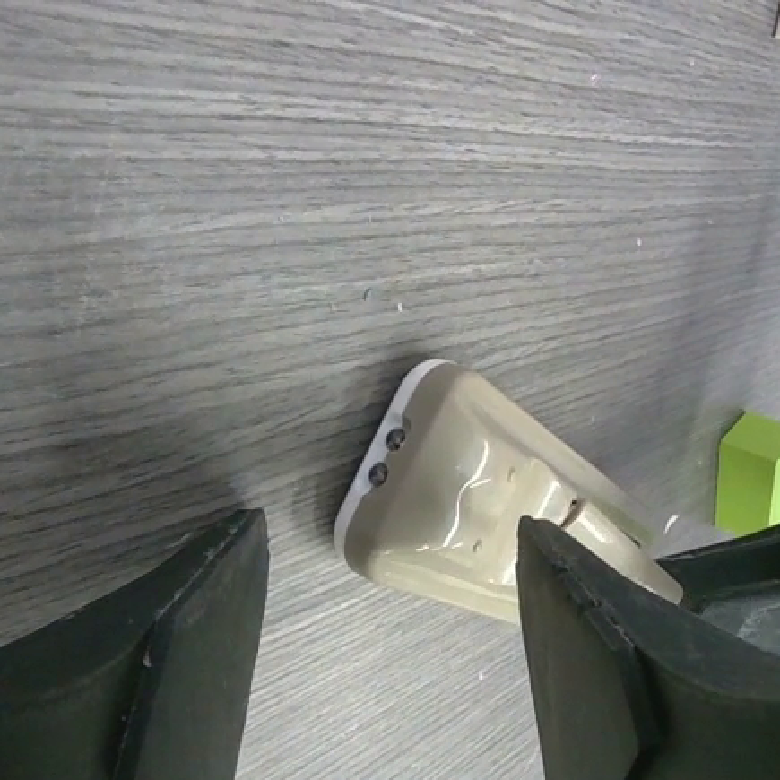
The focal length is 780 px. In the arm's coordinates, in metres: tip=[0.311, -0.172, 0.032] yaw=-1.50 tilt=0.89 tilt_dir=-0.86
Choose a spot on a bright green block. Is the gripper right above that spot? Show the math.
Bright green block: at (762, 440)
Going straight down, the gripper lands at: (337, 503)
Gap right in the picture ≈ 0.220 m
Gap up in the picture ≈ -0.048 m (measured parallel to the ground, though from here the point appears above the landing spot)
Picture right, in the arm's axes = (cos(yaw), sin(yaw)) = (cos(-1.50), sin(-1.50)) = (0.071, -0.997)
Picture up, in the arm's axes = (-sin(yaw), cos(yaw)) = (0.997, 0.071)
Move = gap right · picture right + gap up · picture up = 0.220 · (0.071, -0.997) + (-0.048) · (0.997, 0.071) = (-0.032, -0.223) m
New position = tip + move = (0.311, -0.172) + (-0.032, -0.223) = (0.279, -0.395) m
Length of the move = √((-0.032)² + (-0.223)²) = 0.225 m
Lined up (within 0.02 m)? 0.225 ≥ 0.02, so no
